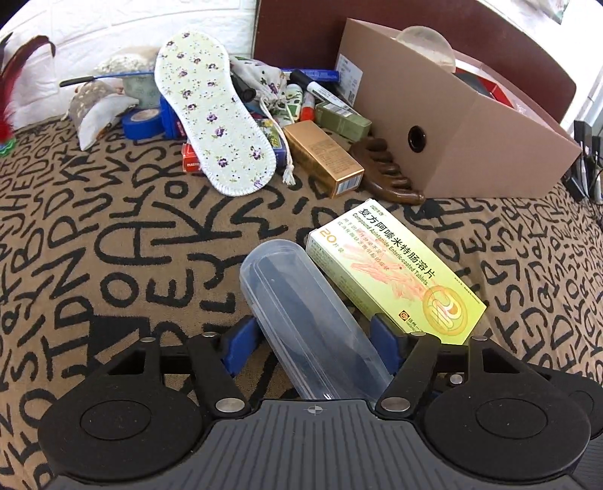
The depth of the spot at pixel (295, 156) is 24.7 centimetres.
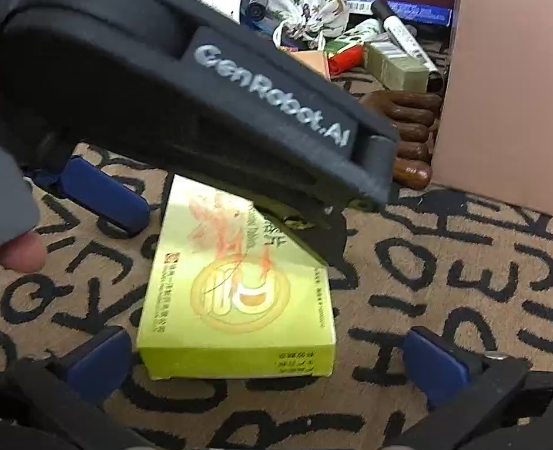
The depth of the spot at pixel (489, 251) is 18.9 centimetres.
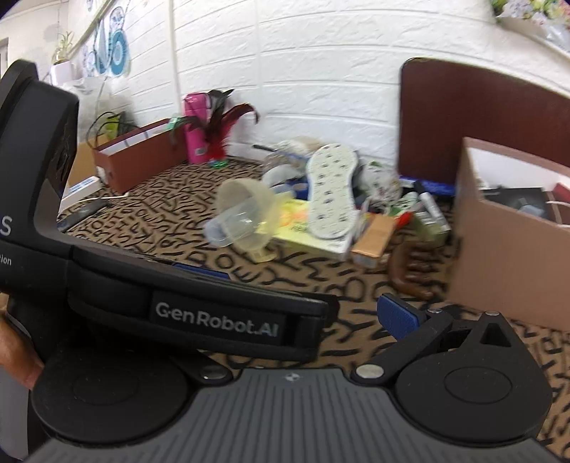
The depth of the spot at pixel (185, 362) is 6.3 centimetres.
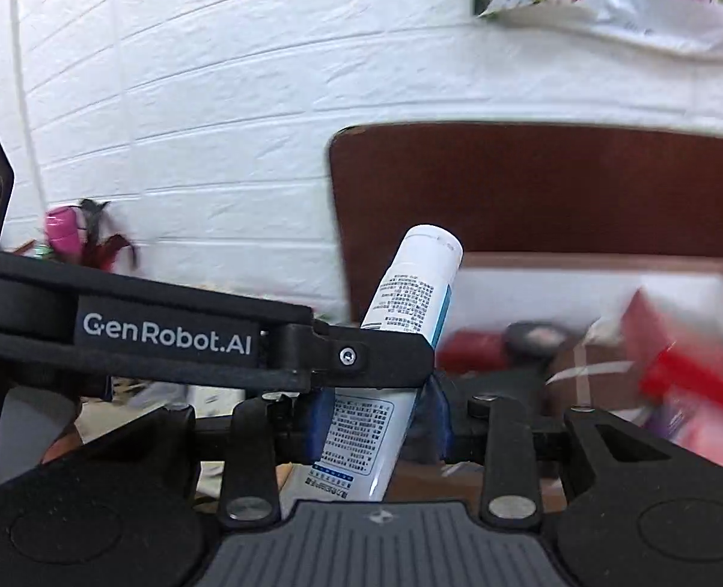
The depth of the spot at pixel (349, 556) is 5.0 centimetres.
